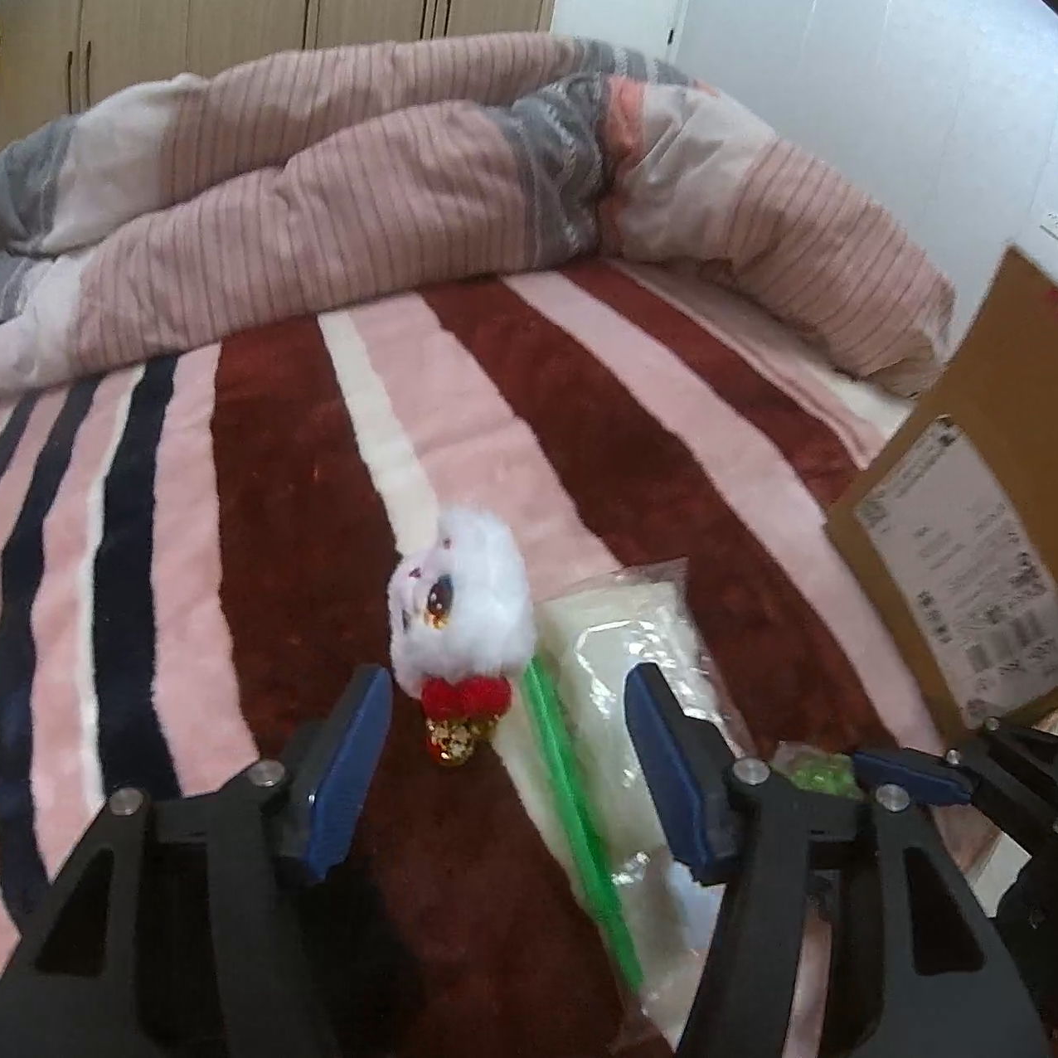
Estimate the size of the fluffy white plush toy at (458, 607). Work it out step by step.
Physical size ≈ 7.2 cm
Edge pixels: (448, 509), (474, 748)
Size in the image = sqrt((474 - 448)^2 + (748 - 509)^2) = 240 px
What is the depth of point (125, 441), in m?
0.230
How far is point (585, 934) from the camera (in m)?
0.120
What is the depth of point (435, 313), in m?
0.328
